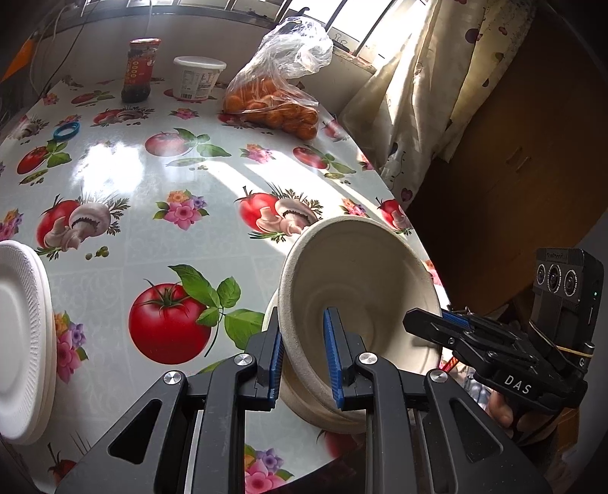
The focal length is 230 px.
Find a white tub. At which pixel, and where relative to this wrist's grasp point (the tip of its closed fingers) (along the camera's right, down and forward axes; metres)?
(197, 75), offset (-0.204, -0.384, 0.188)

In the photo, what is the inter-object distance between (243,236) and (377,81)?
0.684 m

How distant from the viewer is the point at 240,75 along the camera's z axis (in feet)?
1.075

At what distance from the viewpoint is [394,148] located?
0.590m

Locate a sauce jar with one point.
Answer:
[138, 69]

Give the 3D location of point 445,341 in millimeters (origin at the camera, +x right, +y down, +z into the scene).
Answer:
(95, 57, 127)

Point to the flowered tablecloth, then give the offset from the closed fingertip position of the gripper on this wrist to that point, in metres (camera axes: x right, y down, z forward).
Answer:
(152, 170), offset (-0.181, -0.137, 0.098)

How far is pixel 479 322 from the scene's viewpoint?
15.6 cm

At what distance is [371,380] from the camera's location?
7.0cm

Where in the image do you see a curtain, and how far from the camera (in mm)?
(428, 95), 453 mm

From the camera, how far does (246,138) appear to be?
35.1 centimetres

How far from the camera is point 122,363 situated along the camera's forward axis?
11.8 centimetres

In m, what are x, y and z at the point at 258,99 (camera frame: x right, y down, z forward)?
(-0.084, -0.296, 0.366)

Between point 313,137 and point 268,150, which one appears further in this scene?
point 313,137

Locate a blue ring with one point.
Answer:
[65, 132]

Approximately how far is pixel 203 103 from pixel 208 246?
1.223ft

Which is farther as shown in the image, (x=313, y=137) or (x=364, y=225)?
(x=313, y=137)

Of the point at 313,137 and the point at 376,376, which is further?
the point at 313,137

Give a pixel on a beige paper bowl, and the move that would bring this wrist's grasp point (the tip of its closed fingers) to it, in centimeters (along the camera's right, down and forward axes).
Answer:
(365, 288), offset (5.1, -0.9, 4.9)

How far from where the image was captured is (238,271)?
209mm

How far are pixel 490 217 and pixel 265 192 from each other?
89.5cm

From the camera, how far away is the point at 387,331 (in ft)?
0.560

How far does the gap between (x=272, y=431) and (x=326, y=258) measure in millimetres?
138
